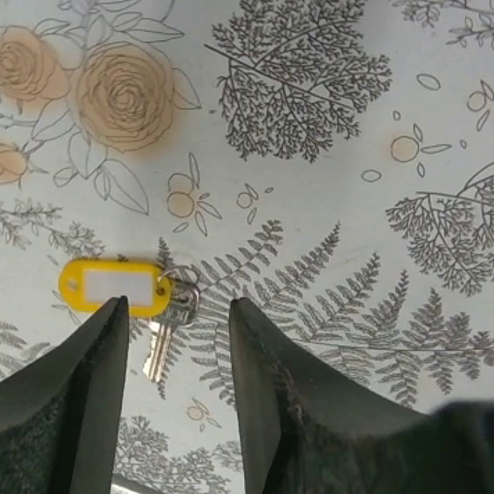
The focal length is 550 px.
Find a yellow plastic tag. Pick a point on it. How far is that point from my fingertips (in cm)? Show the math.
Where the fingertips would meet: pixel (179, 310), depth ≈ 14.9 cm
Yellow plastic tag: pixel (89, 283), depth ≈ 22.6 cm
Forward = object depth - fingertip depth = 22.6 - 14.9 = 7.7 cm
Right of the fingertips ≈ -3.8 cm
Down from the fingertips ≈ -0.1 cm
Total distance = √(forward² + right² + down²) = √(7.7² + (-3.8)² + (-0.1)²) = 8.6 cm
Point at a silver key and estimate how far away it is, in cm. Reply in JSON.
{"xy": [179, 312], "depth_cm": 22.6}
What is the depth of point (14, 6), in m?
0.190
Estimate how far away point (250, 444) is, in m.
0.110
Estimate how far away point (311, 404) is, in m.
0.077
